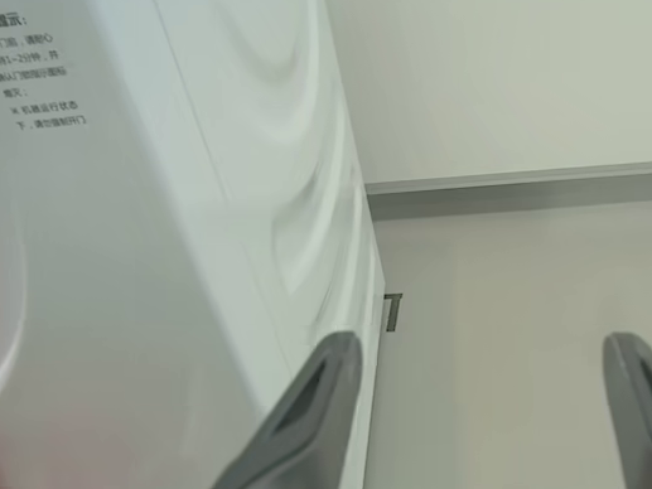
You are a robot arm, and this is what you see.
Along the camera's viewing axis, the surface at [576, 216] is 93.8 cm out.
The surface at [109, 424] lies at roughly 37.1 cm from the camera.
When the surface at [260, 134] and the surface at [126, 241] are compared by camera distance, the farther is the surface at [260, 134].
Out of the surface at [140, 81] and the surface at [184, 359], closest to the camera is the surface at [140, 81].
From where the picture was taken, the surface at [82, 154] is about 28.8 cm away.
